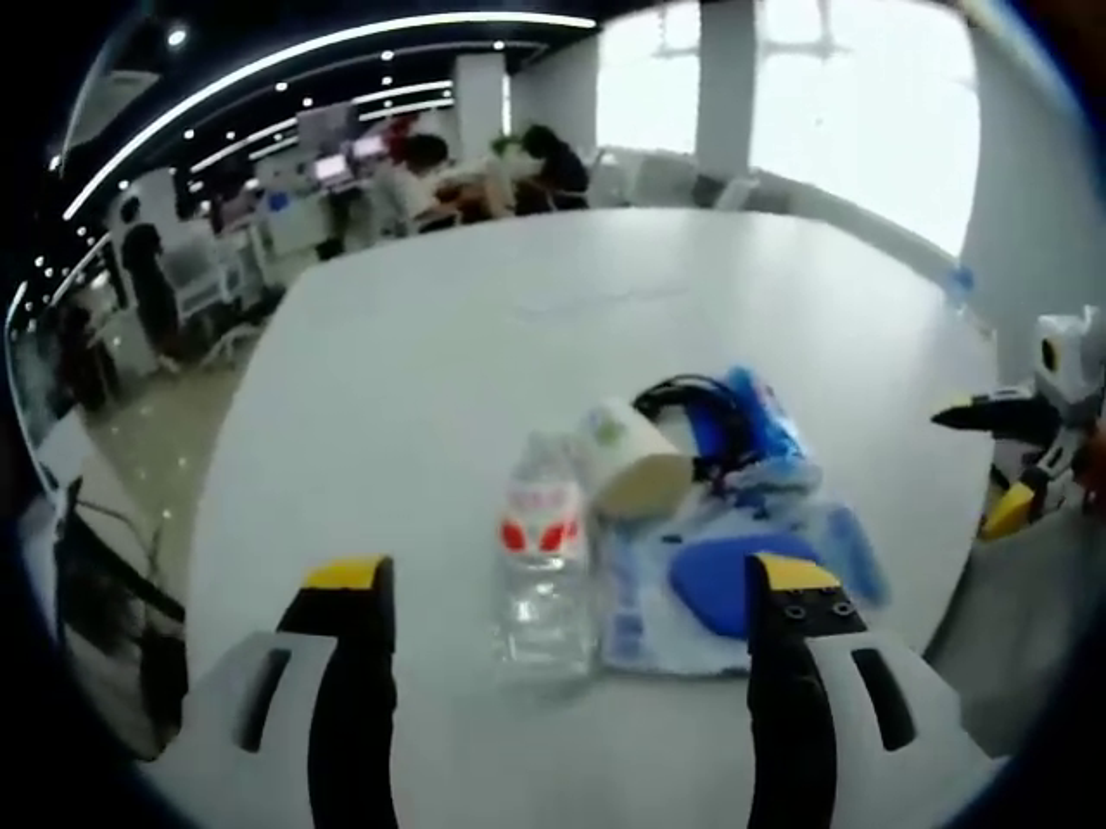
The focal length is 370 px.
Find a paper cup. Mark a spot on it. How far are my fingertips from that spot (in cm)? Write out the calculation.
Where the fingertips would meet: pixel (561, 548), depth ≈ 12.4 cm
Paper cup: pixel (635, 475), depth ≈ 21.5 cm
Forward = object depth - fingertip depth = 21.5 - 12.4 = 9.1 cm
Right of the fingertips ≈ 4.3 cm
Down from the fingertips ≈ -0.9 cm
Distance = √(forward² + right² + down²) = √(9.1² + 4.3² + (-0.9)²) = 10.1 cm
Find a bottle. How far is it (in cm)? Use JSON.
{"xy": [546, 626], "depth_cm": 16.6}
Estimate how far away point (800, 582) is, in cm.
8.4
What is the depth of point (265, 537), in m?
0.217
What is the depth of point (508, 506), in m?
0.205
